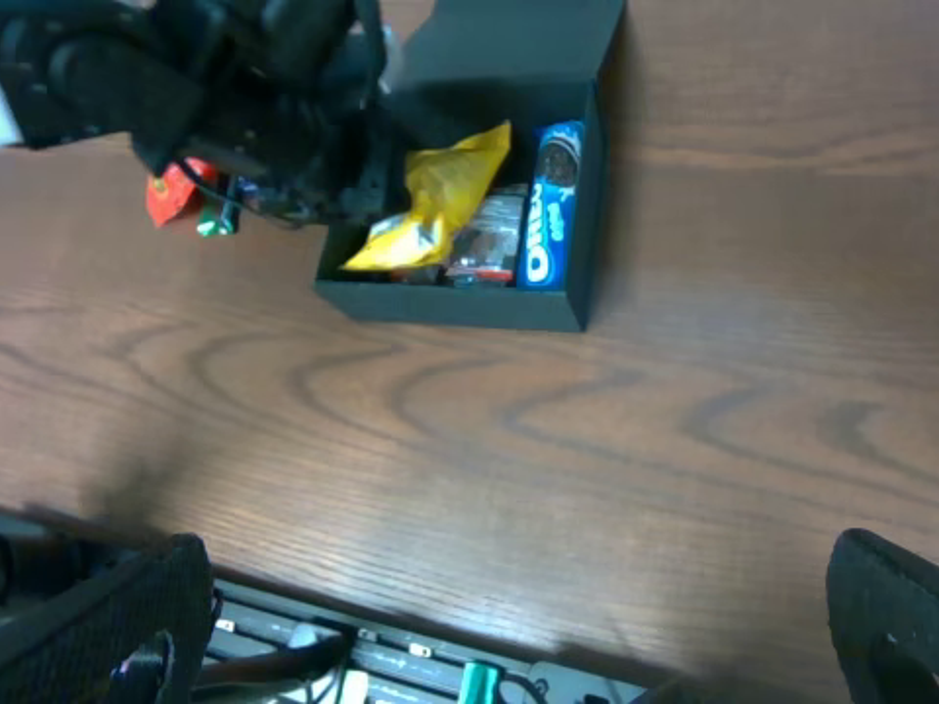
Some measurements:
the blue packet located at (552,188) left-right relation to gripper: right
the blue packet located at (552,188) along-axis offset from fingertips (millimeters): 431
